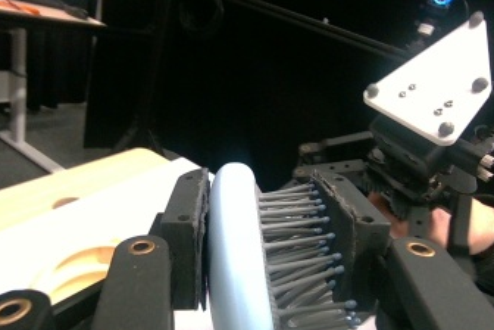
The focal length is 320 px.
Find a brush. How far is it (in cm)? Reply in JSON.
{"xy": [274, 267], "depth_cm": 8.7}
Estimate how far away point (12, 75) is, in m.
1.487
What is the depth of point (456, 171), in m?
0.190
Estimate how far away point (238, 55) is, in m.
1.361
